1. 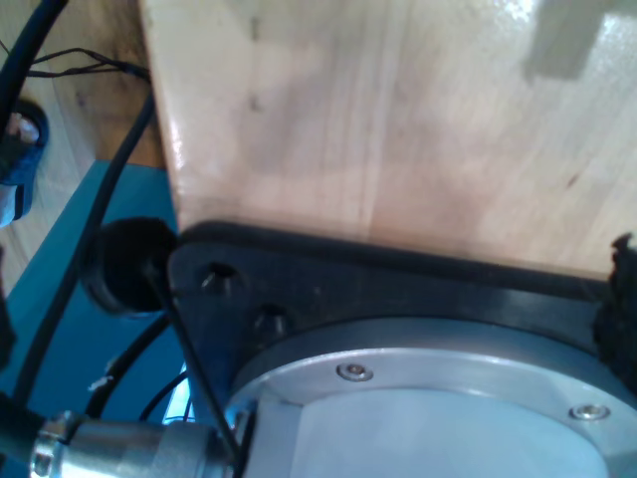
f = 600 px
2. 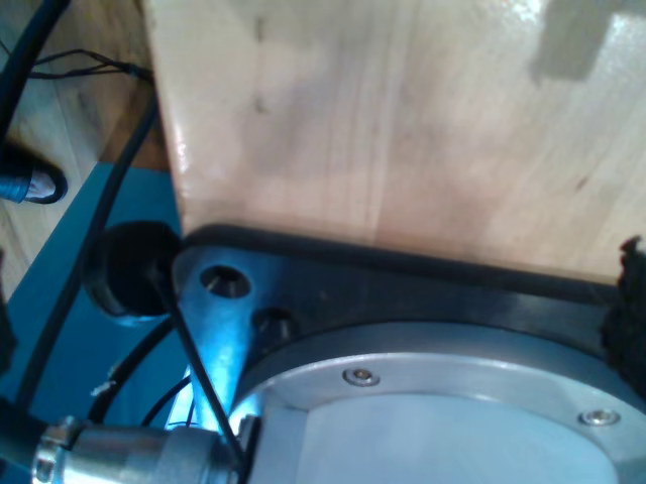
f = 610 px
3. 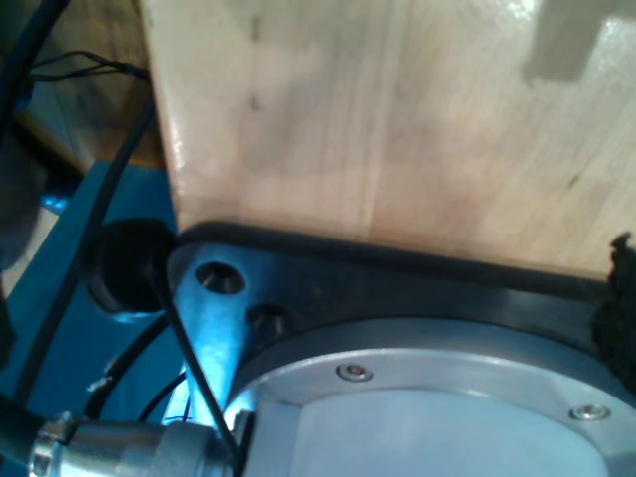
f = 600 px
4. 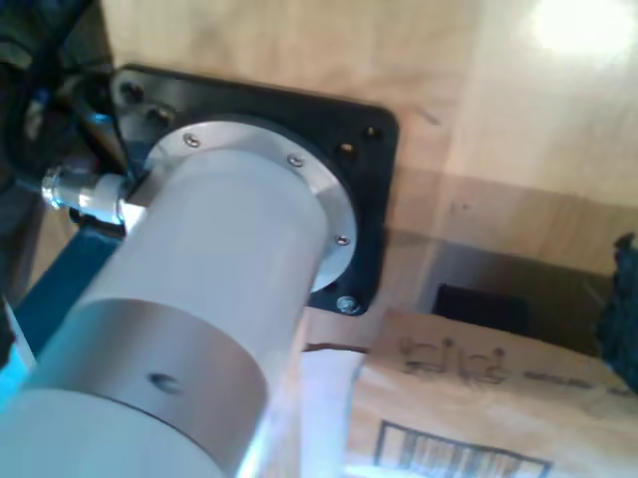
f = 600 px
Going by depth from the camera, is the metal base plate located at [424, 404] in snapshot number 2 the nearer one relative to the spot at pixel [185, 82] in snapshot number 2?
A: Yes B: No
B
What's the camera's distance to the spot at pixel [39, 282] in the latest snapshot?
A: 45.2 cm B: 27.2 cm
A
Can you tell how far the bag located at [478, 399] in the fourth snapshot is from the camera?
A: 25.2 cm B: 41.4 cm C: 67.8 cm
A
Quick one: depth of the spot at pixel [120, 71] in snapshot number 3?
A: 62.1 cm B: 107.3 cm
B
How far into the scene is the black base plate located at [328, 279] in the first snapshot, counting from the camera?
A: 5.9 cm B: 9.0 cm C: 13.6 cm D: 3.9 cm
C
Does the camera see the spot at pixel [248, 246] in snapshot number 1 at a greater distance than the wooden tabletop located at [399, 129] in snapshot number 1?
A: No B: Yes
B
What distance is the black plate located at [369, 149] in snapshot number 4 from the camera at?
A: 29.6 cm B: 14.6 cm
A
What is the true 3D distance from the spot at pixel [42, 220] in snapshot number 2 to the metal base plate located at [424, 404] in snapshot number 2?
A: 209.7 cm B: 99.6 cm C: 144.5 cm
C
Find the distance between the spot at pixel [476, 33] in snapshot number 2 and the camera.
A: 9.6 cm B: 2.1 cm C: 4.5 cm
A
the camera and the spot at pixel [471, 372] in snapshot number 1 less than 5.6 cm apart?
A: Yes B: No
B
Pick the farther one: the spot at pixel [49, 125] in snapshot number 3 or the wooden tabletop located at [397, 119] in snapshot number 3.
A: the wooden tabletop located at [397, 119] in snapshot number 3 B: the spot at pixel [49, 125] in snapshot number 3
B
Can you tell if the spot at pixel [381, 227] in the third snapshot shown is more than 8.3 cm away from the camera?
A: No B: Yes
B
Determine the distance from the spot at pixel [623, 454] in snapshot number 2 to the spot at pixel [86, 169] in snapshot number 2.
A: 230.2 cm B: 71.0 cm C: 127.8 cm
C
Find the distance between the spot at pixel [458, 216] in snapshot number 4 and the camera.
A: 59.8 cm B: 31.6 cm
B
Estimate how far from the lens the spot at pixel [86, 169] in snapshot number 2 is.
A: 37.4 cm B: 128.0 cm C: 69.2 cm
B
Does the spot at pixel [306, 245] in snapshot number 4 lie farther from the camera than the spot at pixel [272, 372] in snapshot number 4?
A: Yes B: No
A
